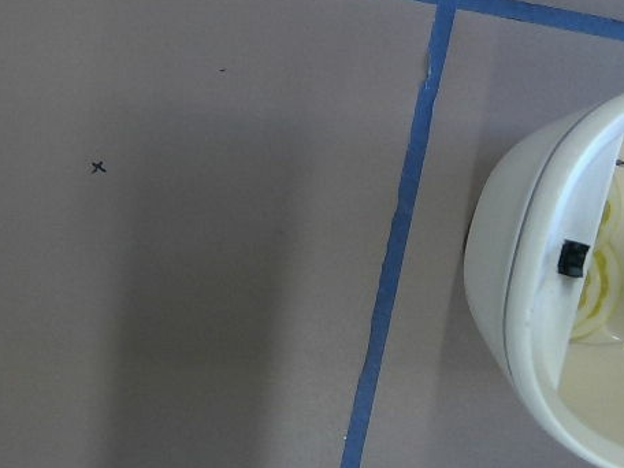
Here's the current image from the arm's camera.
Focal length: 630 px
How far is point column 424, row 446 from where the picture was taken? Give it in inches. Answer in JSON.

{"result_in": 13.8}

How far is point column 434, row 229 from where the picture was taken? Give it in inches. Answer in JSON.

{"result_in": 13.3}

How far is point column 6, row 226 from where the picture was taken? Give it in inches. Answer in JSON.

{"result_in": 14.0}

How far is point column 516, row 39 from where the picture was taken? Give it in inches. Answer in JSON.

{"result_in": 12.8}

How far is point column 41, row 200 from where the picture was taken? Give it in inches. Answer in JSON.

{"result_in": 13.8}

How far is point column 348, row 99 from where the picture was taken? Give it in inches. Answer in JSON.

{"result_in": 13.2}

